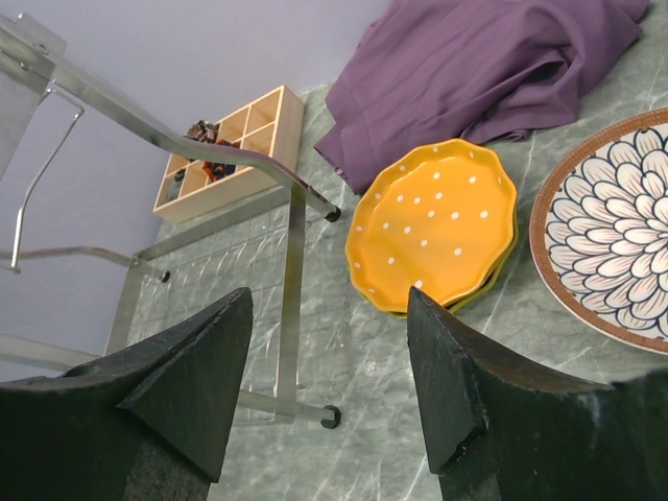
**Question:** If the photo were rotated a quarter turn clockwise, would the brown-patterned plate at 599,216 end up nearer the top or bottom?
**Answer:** bottom

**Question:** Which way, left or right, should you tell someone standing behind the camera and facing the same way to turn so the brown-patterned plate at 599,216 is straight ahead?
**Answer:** right

